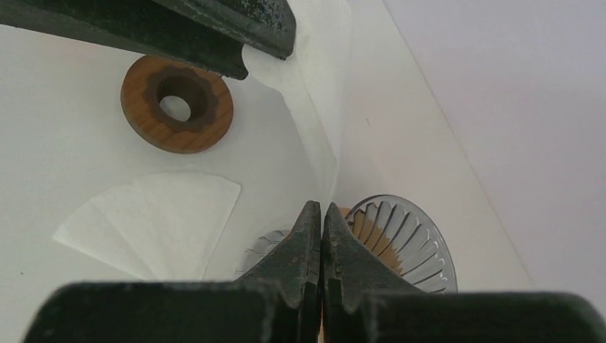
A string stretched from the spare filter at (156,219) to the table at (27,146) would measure 11.0 centimetres.
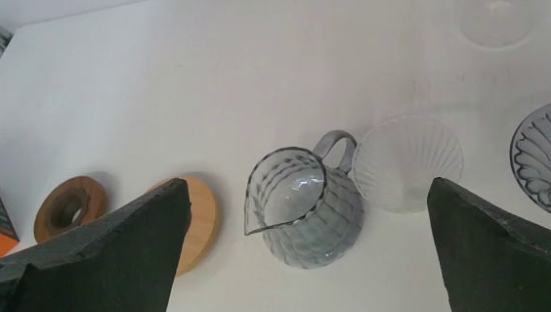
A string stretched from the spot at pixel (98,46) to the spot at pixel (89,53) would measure 2.0 centimetres.
